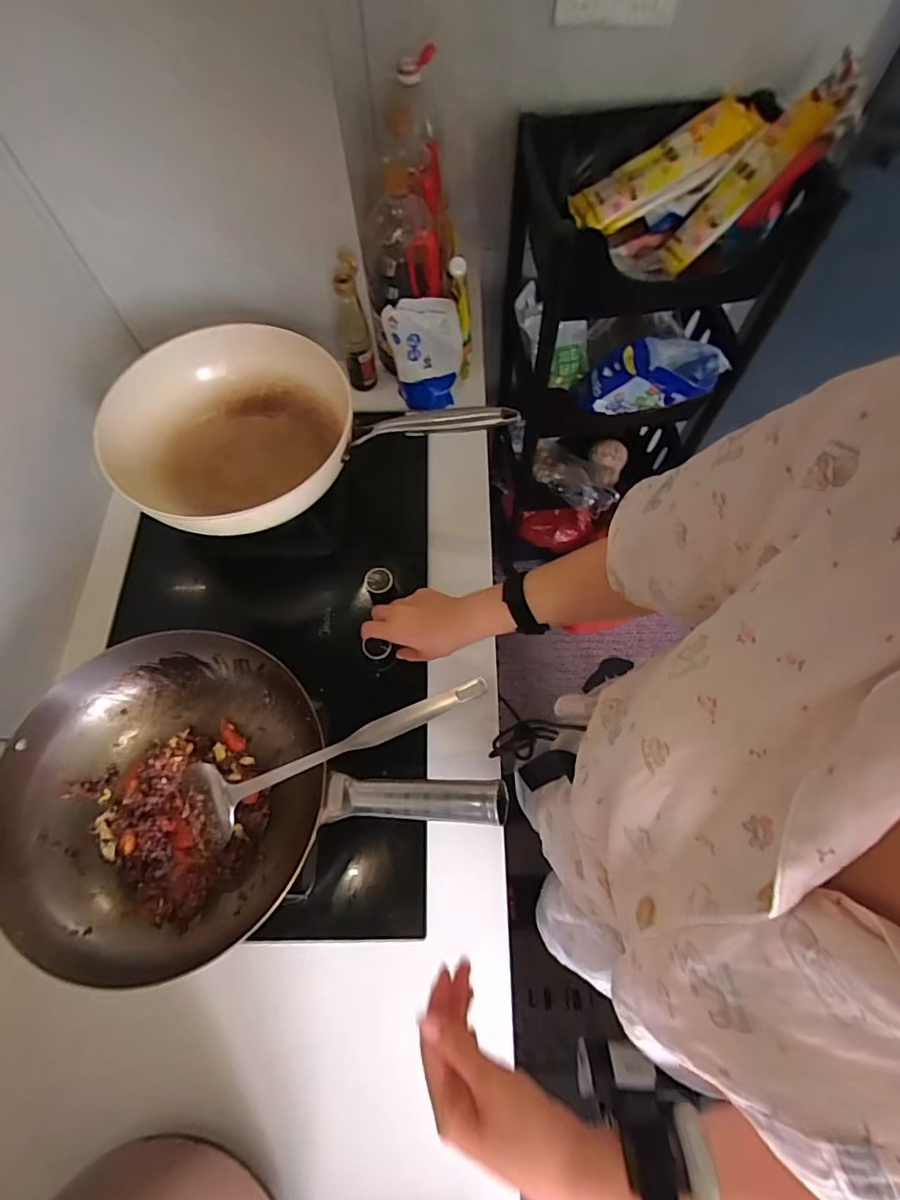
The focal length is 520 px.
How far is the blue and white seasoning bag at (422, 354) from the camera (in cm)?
81.9
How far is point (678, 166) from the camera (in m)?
0.83
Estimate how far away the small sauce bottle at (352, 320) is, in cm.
80.5
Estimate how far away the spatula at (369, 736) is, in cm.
50.7
